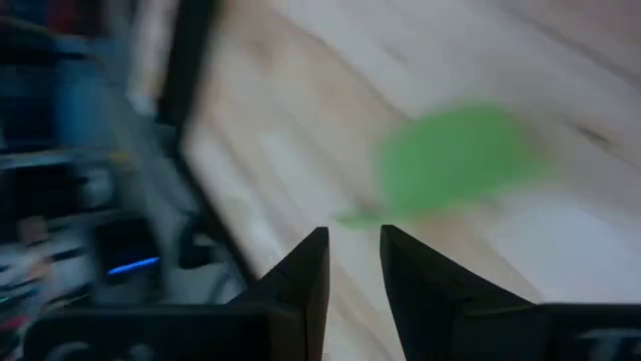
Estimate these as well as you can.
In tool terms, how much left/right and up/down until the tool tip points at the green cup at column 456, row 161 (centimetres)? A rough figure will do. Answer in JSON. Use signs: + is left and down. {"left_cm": -7, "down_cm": 0}
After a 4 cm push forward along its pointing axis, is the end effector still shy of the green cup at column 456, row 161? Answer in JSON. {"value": true}
